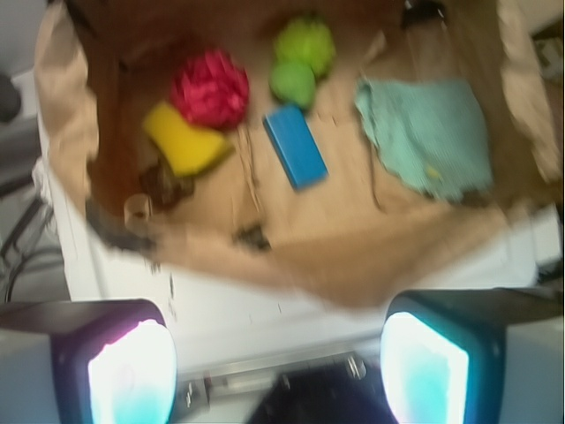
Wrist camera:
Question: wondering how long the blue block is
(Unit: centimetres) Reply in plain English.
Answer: The longest side of the blue block is approximately 6.4 centimetres.

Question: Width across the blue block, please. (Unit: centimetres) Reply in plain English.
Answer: The span of the blue block from edge to edge is 3.1 centimetres.

